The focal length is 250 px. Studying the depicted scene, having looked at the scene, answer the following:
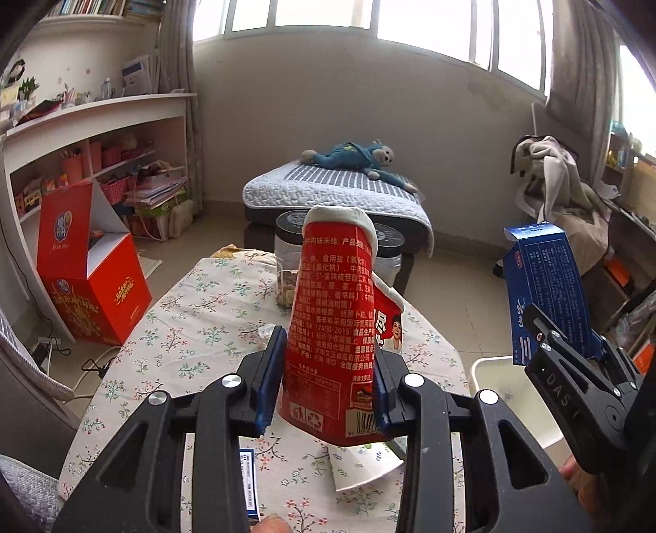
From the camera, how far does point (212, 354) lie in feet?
1.204

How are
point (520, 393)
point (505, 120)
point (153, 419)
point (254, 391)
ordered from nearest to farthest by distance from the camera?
point (153, 419), point (254, 391), point (520, 393), point (505, 120)

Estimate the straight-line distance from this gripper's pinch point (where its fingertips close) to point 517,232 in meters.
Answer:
0.175

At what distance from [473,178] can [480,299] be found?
62.6 cm

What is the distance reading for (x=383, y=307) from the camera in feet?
0.509

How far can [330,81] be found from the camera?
3.070ft

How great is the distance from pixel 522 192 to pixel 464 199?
34.1 centimetres

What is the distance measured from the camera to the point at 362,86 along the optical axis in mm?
932

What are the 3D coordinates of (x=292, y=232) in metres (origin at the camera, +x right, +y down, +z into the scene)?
(-0.046, -0.061, 0.387)

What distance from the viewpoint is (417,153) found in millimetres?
1078

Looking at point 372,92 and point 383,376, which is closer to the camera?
point 383,376

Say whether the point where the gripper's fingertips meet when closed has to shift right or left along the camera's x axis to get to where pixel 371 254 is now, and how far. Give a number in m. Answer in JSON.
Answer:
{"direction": "right", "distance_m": 0.019}

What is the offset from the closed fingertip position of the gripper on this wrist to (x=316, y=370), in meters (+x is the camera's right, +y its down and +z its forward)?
(-0.002, 0.000, -0.046)

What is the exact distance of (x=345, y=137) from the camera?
108.9 cm

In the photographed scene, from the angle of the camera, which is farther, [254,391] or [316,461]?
[316,461]

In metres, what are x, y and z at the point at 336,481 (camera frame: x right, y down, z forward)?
(0.015, 0.234, 0.211)

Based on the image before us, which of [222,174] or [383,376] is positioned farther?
[222,174]

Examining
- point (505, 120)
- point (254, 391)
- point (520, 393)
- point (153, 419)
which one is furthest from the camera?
point (505, 120)

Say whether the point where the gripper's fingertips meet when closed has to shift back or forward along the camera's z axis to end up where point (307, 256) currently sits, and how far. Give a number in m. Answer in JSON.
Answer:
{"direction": "back", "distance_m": 0.036}

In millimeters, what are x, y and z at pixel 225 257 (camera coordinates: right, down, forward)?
(-236, -35, 580)

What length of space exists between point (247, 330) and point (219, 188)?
3.795 ft

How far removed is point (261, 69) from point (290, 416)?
53.65 inches

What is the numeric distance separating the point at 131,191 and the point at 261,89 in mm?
803

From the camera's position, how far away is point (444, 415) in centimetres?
5.7

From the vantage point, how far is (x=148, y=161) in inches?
41.78

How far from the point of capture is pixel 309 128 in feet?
3.546

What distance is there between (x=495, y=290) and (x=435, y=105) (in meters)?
0.940
